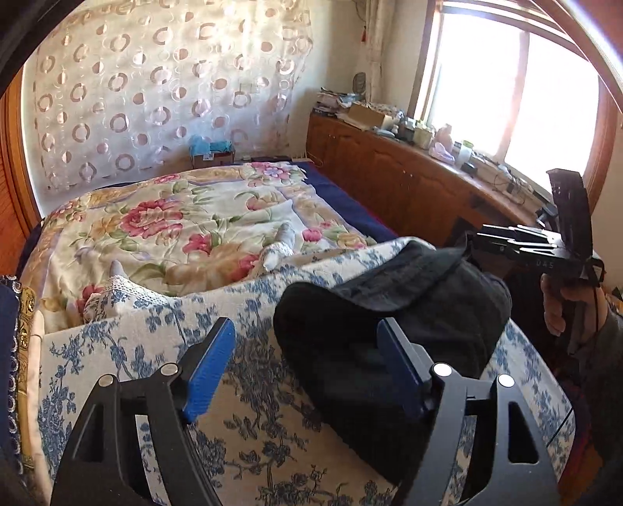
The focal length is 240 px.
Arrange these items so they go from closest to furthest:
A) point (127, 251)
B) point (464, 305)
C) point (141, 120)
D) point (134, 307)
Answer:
point (464, 305), point (134, 307), point (127, 251), point (141, 120)

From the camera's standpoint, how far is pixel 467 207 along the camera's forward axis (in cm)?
96.7

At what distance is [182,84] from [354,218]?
4.620 feet

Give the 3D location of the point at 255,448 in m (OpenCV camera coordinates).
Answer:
(-0.034, 0.127, 0.126)

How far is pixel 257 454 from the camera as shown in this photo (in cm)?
12.3

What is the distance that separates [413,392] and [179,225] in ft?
2.651

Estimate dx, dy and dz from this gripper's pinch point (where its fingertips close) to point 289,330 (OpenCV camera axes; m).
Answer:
(-0.013, 0.017, 0.050)

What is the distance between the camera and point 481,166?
1.054 metres

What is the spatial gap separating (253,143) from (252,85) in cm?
45.5

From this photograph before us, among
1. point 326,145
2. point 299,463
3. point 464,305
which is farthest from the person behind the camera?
point 326,145

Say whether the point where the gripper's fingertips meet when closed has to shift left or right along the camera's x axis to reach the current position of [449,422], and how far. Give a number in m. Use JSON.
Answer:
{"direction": "right", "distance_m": 0.039}

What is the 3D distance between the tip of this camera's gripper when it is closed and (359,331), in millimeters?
55

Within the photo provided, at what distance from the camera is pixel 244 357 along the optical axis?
17.8cm

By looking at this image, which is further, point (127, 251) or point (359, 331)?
point (127, 251)

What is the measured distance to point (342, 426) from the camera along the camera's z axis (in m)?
0.131

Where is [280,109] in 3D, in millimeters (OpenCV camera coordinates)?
(-195, -1149, 1543)

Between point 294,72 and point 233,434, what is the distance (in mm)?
1968

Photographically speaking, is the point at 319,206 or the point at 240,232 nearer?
the point at 240,232

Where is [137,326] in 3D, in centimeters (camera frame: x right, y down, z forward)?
(-15.4, 5.8, 17.6)

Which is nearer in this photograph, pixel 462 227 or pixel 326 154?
pixel 462 227

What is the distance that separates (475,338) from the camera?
6.00 inches

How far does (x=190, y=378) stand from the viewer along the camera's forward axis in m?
0.068

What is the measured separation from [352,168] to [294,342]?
5.126ft

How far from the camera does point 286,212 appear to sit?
2.768 ft

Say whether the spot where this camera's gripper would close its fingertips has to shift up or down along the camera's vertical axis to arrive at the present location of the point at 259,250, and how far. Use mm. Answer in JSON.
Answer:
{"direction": "up", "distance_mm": 67}

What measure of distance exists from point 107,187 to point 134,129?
57.2 centimetres

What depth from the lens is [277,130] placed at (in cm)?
165.2
